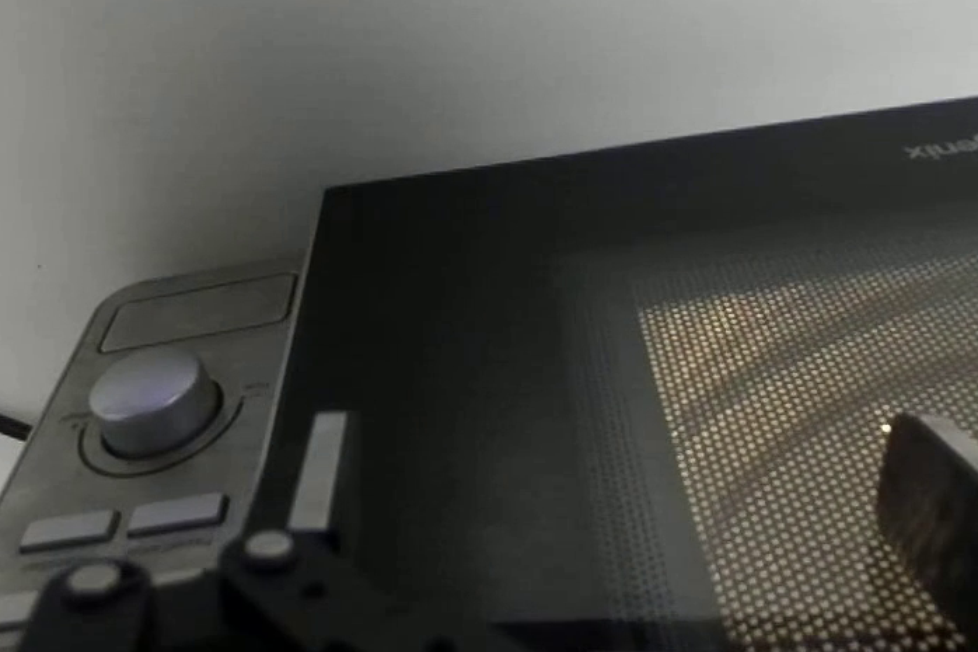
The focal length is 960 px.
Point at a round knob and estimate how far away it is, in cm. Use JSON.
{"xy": [152, 397], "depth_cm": 24.2}
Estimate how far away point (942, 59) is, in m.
0.282
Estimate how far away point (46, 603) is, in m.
0.104
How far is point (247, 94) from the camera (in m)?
0.292
